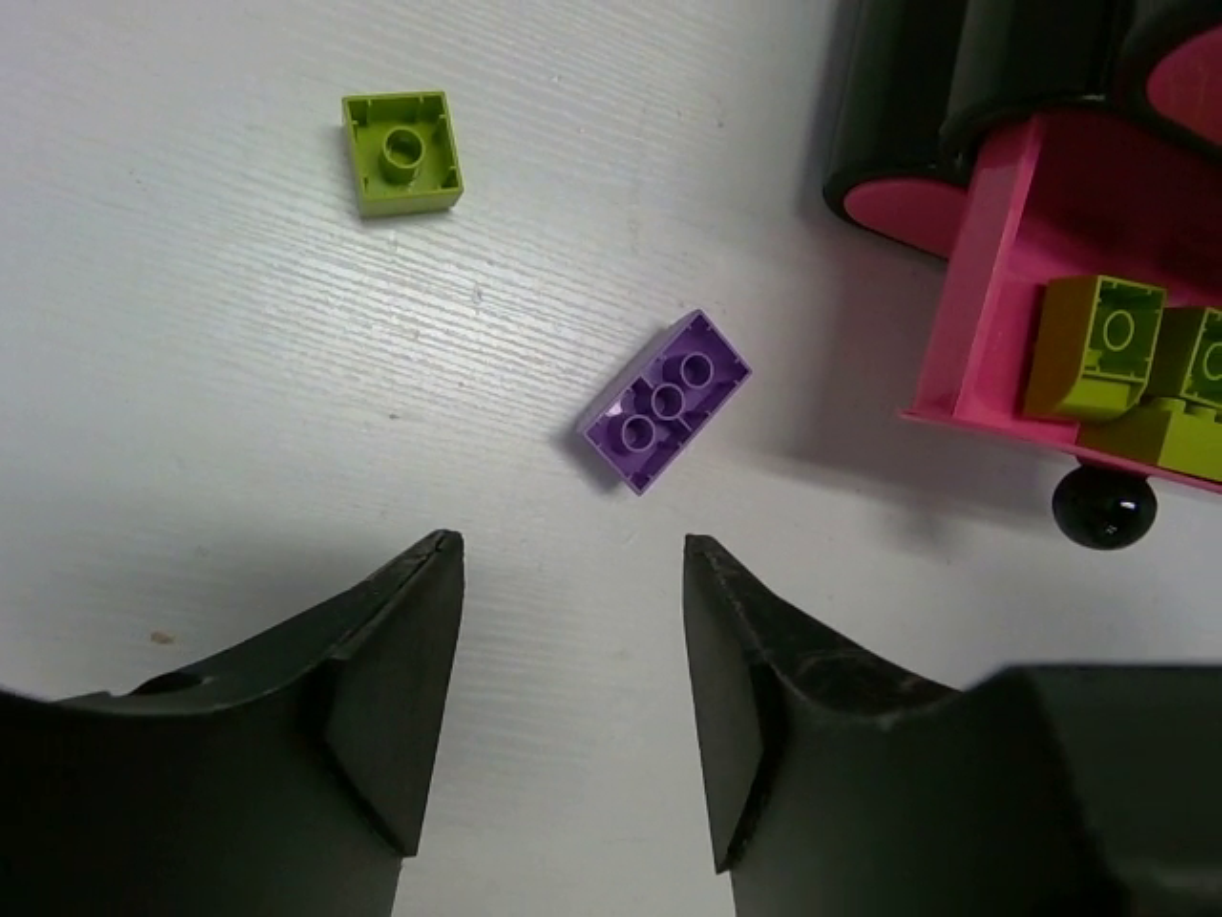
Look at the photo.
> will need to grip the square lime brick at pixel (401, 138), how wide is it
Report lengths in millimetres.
32 millimetres
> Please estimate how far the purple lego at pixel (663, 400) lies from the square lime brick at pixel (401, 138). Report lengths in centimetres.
12.4 centimetres
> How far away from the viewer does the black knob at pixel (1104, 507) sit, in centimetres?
25.0 centimetres
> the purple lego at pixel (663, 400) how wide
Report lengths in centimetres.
3.4 centimetres
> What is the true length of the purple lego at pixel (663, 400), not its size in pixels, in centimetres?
6.1 centimetres
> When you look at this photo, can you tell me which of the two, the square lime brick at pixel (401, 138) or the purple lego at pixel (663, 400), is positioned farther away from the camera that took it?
The purple lego
